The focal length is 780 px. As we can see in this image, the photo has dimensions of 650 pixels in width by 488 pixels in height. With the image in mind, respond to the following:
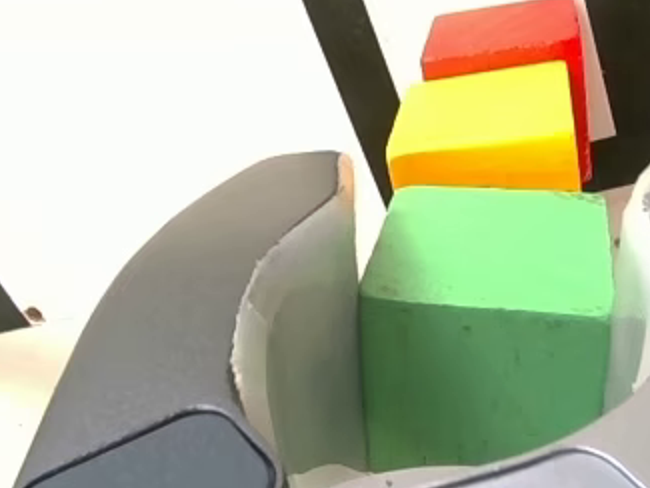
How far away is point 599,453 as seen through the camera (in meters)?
0.061

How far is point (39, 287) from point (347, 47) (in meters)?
0.171

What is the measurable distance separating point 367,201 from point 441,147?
105 millimetres

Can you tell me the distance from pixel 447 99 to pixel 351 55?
6.6cm

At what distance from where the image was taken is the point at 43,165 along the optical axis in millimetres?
293

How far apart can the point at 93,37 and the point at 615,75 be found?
167 millimetres

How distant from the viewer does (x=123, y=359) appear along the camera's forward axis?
3.22 inches

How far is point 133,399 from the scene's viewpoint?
77 millimetres

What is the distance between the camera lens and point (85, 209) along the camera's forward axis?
0.300m

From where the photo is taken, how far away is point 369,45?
0.240 meters

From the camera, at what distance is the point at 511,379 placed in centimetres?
11.1

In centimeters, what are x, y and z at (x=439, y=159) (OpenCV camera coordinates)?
(2.5, -1.8, 16.8)

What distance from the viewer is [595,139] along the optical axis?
0.240m

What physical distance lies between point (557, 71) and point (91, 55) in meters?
0.158

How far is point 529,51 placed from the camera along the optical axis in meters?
0.191

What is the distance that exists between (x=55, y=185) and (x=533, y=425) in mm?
231

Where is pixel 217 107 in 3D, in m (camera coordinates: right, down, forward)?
(-0.036, -0.046, 0.264)

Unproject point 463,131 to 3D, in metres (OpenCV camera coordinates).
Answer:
(0.030, -0.025, 0.170)
